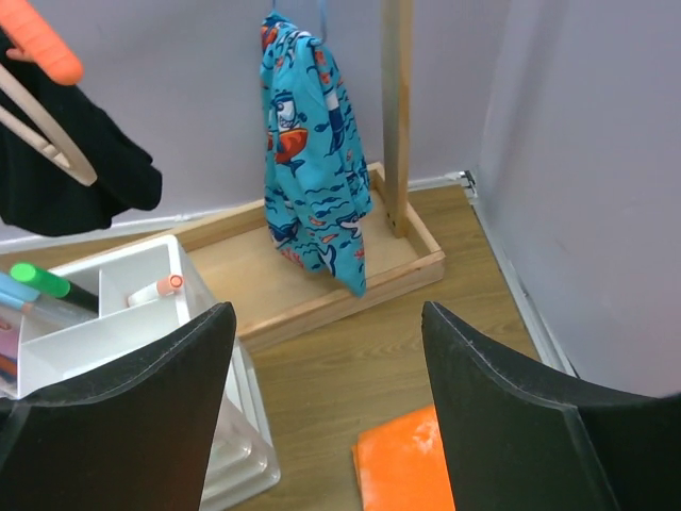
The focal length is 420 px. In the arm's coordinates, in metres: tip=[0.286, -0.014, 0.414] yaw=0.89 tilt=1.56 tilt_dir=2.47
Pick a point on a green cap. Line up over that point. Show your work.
Green cap: pixel (27, 274)
Where the gripper would land: (373, 506)
Offset right in the image: about -0.236 m
Offset up in the image: about 0.106 m
Image right, in the arm's axes = (cos(yaw), sin(yaw)) = (cos(0.89), sin(0.89)) = (0.629, 0.777)
Image up, in the arm's axes = (-sin(yaw), cos(yaw)) = (-0.777, 0.629)
Move = offset right * image right + offset up * image up = -0.236 * (0.629, 0.777) + 0.106 * (-0.777, 0.629) = (-0.231, -0.117) m
Goal = tip + move = (0.286, -0.014) + (-0.231, -0.117) = (0.055, -0.131) m
Distance to move = sqrt((-0.231)^2 + (-0.117)^2) = 0.259 m
Lined up already (within 0.02 m)? 0.259 >= 0.02, so no
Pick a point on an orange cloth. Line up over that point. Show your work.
Orange cloth: pixel (400, 467)
Where the gripper would land: (373, 506)
Offset right in the image: about 0.032 m
Offset up in the image: about 0.031 m
Image right, in the arm's axes = (cos(yaw), sin(yaw)) = (cos(0.89), sin(0.89)) = (0.629, 0.777)
Image up, in the arm's axes = (-sin(yaw), cos(yaw)) = (-0.777, 0.629)
Move = offset right * image right + offset up * image up = 0.032 * (0.629, 0.777) + 0.031 * (-0.777, 0.629) = (-0.004, 0.044) m
Goal = tip + move = (0.286, -0.014) + (-0.004, 0.044) = (0.282, 0.030) m
Distance to move = sqrt((-0.004)^2 + 0.044^2) = 0.044 m
Lined up already (within 0.02 m)? 0.044 >= 0.02, so no
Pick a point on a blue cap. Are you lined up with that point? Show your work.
Blue cap: pixel (11, 287)
Where the gripper would land: (373, 506)
Offset right in the image: about -0.270 m
Offset up in the image: about 0.113 m
Image right, in the arm's axes = (cos(yaw), sin(yaw)) = (cos(0.89), sin(0.89)) = (0.629, 0.777)
Image up, in the arm's axes = (-sin(yaw), cos(yaw)) = (-0.777, 0.629)
Move = offset right * image right + offset up * image up = -0.270 * (0.629, 0.777) + 0.113 * (-0.777, 0.629) = (-0.258, -0.139) m
Goal = tip + move = (0.286, -0.014) + (-0.258, -0.139) = (0.028, -0.153) m
Distance to move = sqrt((-0.258)^2 + (-0.139)^2) = 0.293 m
Lined up (within 0.02 m)? 0.293 >= 0.02, so no
